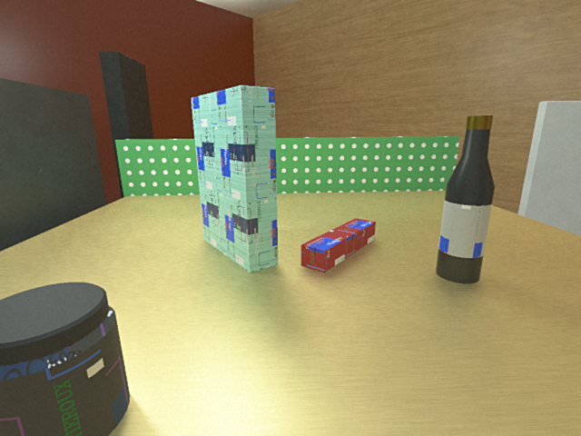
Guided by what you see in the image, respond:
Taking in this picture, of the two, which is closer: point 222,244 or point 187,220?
point 222,244

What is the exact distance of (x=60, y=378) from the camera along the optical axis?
192 millimetres

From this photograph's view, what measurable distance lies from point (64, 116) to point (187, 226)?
541mm

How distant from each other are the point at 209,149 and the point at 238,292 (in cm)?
25.7

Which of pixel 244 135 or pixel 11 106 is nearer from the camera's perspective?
pixel 244 135

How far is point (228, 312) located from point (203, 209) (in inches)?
11.01

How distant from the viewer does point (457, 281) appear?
0.453 m

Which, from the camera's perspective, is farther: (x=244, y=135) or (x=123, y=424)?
(x=244, y=135)

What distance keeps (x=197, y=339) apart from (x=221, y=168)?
27.7 cm

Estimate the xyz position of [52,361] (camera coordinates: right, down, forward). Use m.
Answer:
(-0.144, 0.086, 0.189)

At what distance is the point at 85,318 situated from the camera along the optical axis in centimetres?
20.4

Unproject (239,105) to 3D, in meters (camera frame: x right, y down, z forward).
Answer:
(-0.070, -0.154, 0.431)

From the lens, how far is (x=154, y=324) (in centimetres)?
36.2

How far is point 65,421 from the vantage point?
7.81 inches

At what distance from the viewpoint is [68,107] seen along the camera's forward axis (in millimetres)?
922

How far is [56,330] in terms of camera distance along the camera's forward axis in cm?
19.0

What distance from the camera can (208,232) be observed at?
61.4cm

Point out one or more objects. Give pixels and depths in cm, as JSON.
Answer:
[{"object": "box", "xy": [238, 173], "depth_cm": 46.7}, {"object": "bottle", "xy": [467, 207], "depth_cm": 42.4}]
